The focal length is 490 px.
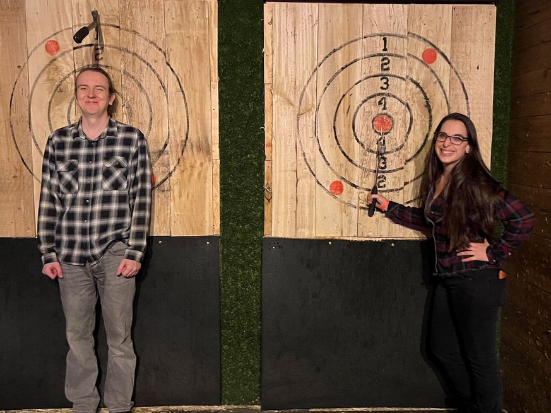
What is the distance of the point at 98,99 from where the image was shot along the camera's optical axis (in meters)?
2.06

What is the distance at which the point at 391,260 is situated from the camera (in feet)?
7.80

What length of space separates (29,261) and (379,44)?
1929 millimetres

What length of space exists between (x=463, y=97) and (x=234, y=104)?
3.55ft

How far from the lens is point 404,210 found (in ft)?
7.39

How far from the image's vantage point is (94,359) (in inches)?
87.8

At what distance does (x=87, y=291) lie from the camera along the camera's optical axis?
2.14m

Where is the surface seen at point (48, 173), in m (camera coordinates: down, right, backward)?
(-0.14, -0.97, -2.10)

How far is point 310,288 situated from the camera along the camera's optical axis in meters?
2.38

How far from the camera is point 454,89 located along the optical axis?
232 centimetres

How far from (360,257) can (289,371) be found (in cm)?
65

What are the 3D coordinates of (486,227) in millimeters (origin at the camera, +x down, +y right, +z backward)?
(78, 800, -1884)

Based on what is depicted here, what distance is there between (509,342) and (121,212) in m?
1.89

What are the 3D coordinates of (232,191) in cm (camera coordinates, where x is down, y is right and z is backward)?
(-7, -20, -235)

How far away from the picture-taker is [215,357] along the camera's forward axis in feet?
7.90

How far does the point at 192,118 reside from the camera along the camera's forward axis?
2.31m

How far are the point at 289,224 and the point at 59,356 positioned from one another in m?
1.25

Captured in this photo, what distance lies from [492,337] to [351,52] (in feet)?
4.48
